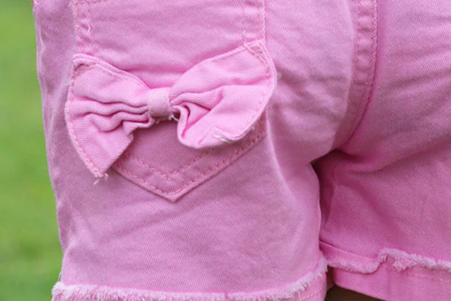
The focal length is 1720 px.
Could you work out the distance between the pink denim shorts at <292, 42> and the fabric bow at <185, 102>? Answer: 5.2cm
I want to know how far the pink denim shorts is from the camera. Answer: 72.1cm
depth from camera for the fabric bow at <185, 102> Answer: 70.8cm
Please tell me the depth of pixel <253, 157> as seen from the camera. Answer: 72.0cm
